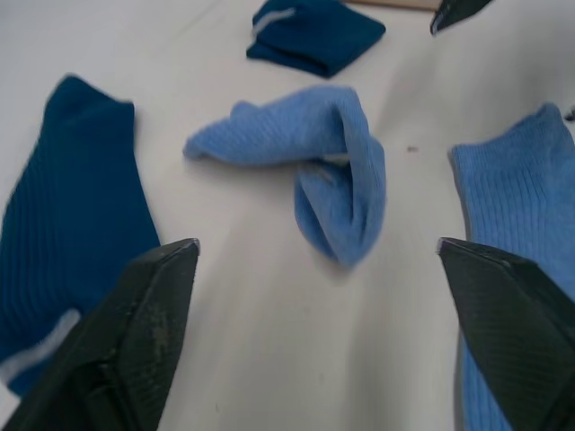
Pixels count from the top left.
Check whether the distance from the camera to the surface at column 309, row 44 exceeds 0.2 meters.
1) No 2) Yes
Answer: 2)
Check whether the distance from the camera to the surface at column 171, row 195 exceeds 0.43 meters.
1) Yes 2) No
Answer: 2)
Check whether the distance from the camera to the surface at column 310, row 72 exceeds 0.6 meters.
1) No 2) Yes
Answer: 1)
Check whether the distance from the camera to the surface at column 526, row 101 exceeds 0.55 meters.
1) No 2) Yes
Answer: 1)
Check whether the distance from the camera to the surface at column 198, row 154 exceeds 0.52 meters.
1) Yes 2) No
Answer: 2)
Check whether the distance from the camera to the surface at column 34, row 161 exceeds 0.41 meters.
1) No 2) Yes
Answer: 1)
